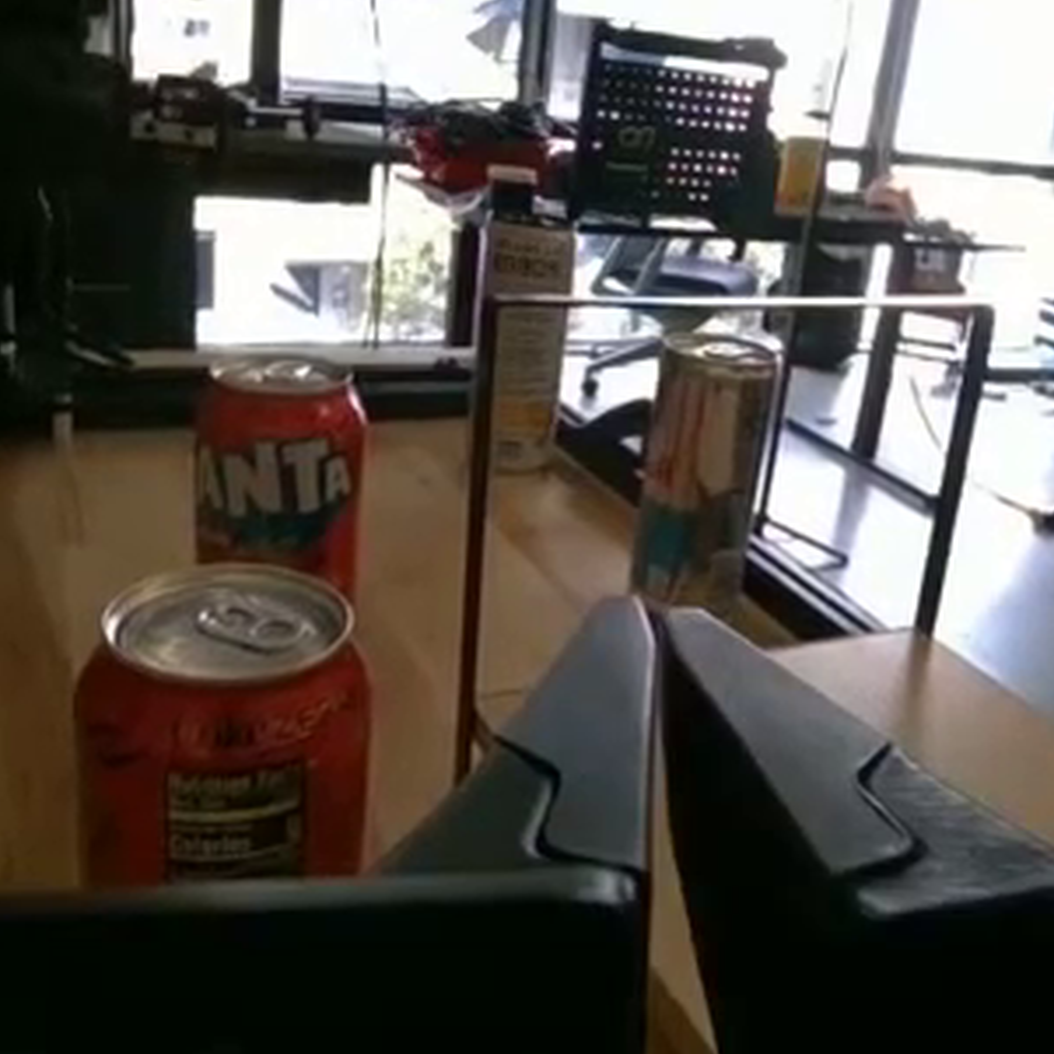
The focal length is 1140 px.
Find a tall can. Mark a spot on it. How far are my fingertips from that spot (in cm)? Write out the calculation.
Where the fingertips would meet: pixel (683, 652), depth ≈ 10.9 cm
Tall can: pixel (709, 432), depth ≈ 49.5 cm
Forward = object depth - fingertip depth = 49.5 - 10.9 = 38.6 cm
Right of the fingertips ≈ 4.8 cm
Down from the fingertips ≈ -3.0 cm
Straight-line distance = √(forward² + right² + down²) = √(38.6² + 4.8² + (-3.0)²) = 39.0 cm
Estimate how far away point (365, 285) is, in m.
3.18
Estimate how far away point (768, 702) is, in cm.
8.1
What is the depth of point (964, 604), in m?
2.67
